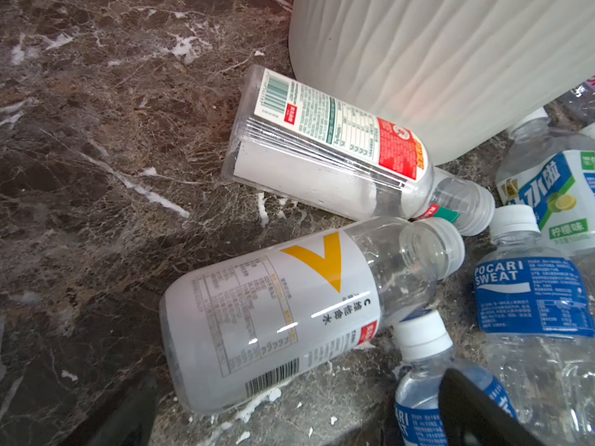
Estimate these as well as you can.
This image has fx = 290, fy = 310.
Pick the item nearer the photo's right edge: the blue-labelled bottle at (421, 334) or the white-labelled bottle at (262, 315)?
the blue-labelled bottle
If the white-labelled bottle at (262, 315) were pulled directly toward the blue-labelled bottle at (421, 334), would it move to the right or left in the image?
right
